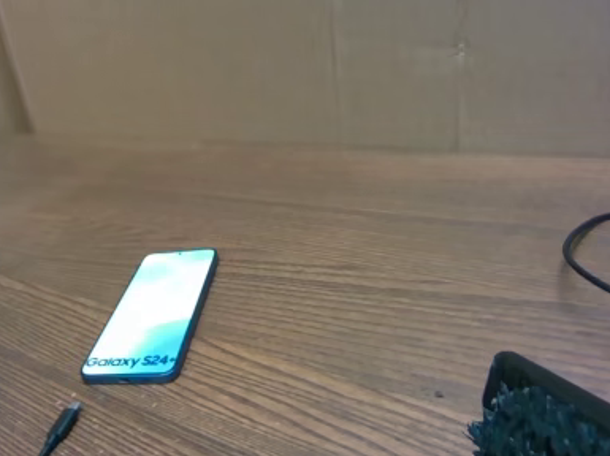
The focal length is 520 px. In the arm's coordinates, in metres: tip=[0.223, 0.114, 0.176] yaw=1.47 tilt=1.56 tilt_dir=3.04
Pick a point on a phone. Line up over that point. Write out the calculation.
Phone: at (141, 345)
Going straight down, the gripper lands: below the image
Error right in the image ≈ -0.106 m
Error up in the image ≈ 0.224 m
Image right, in the arm's axes = (cos(yaw), sin(yaw)) = (cos(1.47), sin(1.47)) = (0.101, 0.995)
Image up, in the arm's axes = (-sin(yaw), cos(yaw)) = (-0.995, 0.101)
Move = error right · image right + error up · image up = -0.106 · (0.101, 0.995) + 0.224 · (-0.995, 0.101) = (-0.234, -0.083) m
Goal = tip + move = (0.223, 0.114) + (-0.234, -0.083) = (-0.011, 0.031) m
Distance to move = √((-0.234)² + (-0.083)²) = 0.248 m
Lined up before the move (within 0.02 m)? 0.248 ≥ 0.02, so no
